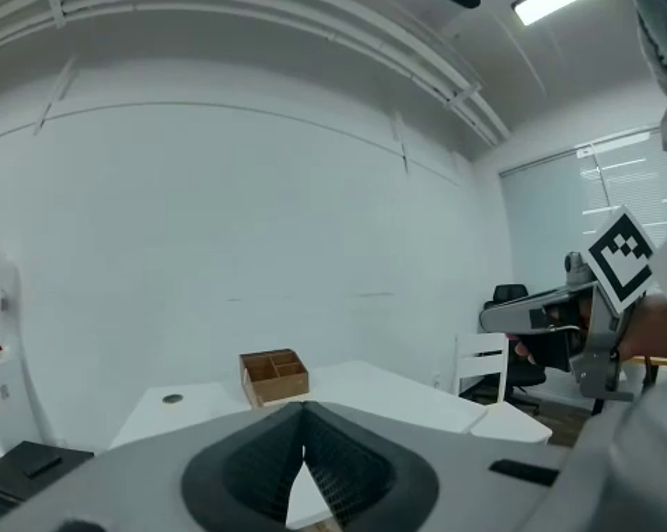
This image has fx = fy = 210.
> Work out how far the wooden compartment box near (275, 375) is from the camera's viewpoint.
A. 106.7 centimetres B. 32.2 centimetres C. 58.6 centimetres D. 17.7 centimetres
C. 58.6 centimetres
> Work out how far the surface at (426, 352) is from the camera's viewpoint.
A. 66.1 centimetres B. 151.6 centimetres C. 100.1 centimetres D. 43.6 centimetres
B. 151.6 centimetres
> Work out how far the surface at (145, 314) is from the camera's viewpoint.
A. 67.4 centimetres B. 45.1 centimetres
A. 67.4 centimetres
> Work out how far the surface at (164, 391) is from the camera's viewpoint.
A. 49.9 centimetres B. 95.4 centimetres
A. 49.9 centimetres
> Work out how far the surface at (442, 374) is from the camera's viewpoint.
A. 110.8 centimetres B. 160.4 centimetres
B. 160.4 centimetres
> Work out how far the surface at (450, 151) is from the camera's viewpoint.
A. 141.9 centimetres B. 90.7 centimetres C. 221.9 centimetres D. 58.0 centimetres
C. 221.9 centimetres
